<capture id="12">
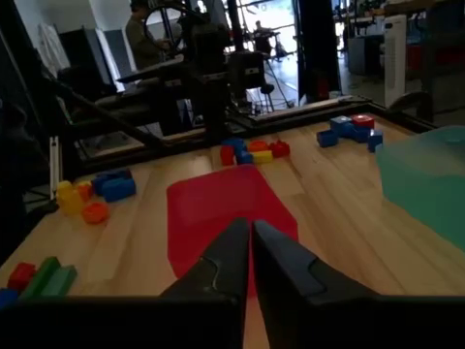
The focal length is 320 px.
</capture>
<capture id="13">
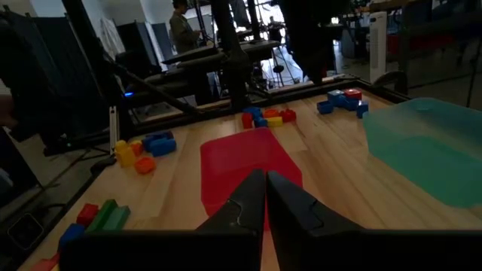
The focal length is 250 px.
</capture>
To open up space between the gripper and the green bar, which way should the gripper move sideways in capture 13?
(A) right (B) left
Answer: (A) right
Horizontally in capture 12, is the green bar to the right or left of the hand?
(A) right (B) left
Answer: (B) left
